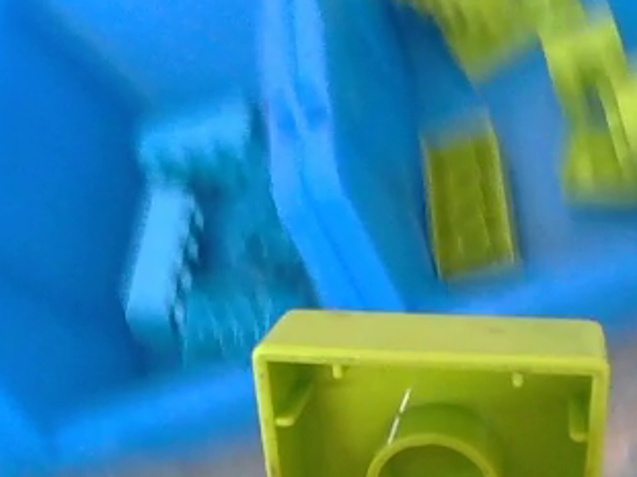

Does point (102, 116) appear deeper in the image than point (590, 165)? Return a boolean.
True
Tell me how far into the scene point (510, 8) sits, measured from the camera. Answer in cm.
Around 36.7 centimeters
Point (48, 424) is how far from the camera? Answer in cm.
Around 33.0 centimeters
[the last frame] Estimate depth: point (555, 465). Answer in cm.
Around 7.6 centimeters
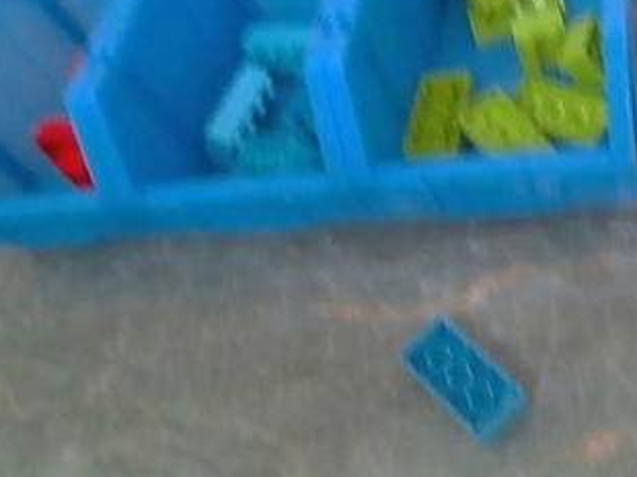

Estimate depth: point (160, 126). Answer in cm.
Around 54.3 centimeters
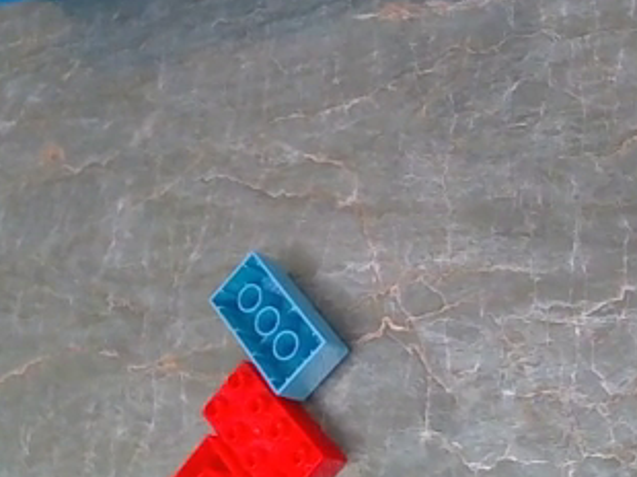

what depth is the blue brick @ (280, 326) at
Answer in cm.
Around 35.7 centimeters
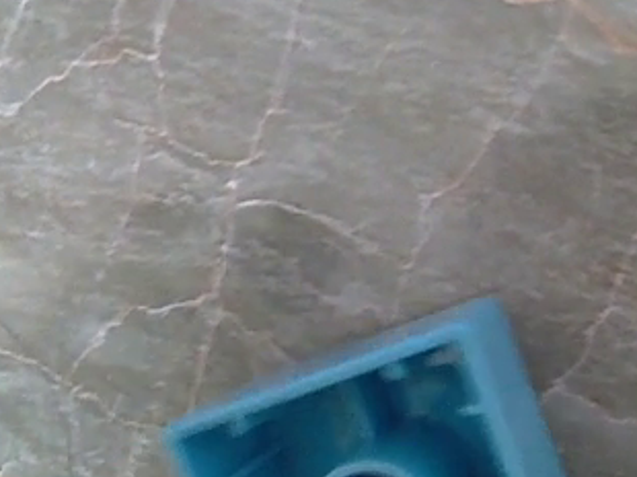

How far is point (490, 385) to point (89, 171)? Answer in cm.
Around 6.1 centimeters
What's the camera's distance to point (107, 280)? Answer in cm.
Around 10.7 centimeters
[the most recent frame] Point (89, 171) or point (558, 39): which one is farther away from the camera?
Point (89, 171)
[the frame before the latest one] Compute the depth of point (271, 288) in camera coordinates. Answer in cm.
Around 37.3 centimeters
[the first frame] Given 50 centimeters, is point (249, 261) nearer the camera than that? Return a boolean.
True
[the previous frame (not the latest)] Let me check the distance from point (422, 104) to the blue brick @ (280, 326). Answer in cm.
Around 12.4 centimeters
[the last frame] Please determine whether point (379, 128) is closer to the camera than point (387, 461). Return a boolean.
False
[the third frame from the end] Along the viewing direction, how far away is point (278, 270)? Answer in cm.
Around 50.8 centimeters
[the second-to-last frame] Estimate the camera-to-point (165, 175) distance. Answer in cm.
Around 46.5 centimeters
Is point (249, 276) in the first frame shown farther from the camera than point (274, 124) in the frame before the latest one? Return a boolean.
False
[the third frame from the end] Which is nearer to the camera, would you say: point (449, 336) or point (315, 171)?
Point (449, 336)
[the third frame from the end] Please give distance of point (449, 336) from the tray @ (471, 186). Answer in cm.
Around 8.0 centimeters
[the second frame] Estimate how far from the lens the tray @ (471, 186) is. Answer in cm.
Around 41.8 centimeters
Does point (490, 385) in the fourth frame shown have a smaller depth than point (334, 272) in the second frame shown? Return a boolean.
True
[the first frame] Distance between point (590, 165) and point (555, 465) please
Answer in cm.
Around 26.1 centimeters
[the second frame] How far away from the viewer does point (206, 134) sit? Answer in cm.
Around 58.3 centimeters
